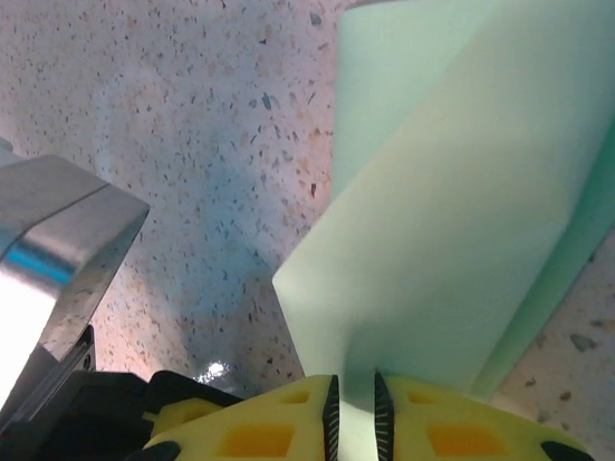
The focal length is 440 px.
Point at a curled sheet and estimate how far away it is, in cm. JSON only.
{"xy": [507, 115], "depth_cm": 7.8}
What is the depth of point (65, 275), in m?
0.074
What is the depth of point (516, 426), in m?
0.066
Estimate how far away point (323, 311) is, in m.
0.104
